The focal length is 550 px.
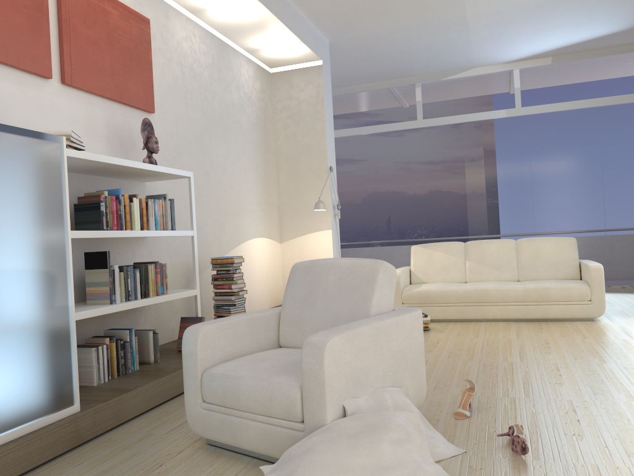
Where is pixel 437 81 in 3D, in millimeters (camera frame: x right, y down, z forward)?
(1990, -2583, 9073)

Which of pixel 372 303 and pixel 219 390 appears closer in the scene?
pixel 219 390

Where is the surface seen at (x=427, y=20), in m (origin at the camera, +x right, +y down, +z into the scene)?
(1.36, -2.67, 6.75)

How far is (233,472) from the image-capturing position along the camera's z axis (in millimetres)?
2327

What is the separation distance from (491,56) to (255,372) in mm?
7275

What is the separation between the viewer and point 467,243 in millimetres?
6544

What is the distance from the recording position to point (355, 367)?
233cm

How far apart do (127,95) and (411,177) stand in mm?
11184

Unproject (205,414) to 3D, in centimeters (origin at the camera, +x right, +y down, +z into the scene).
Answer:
(-53, 85, 263)

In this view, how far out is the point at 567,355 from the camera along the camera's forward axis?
162 inches

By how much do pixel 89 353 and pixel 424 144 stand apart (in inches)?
502

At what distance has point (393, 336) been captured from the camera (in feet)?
8.47

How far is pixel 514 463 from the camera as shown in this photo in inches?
89.1

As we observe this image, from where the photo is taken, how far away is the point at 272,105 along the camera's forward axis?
7174 millimetres

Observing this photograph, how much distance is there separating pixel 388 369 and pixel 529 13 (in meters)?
5.82

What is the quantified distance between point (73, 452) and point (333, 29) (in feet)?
18.8

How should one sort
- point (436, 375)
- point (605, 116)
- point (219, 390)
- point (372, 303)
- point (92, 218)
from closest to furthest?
point (219, 390), point (372, 303), point (92, 218), point (436, 375), point (605, 116)

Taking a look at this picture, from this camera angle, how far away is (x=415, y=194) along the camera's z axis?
48.4 feet

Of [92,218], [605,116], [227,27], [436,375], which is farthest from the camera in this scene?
[605,116]

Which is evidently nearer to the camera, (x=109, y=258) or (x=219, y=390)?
(x=219, y=390)

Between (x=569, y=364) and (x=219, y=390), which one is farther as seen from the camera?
(x=569, y=364)

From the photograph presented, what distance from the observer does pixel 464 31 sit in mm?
7176

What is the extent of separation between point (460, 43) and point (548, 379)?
18.0ft
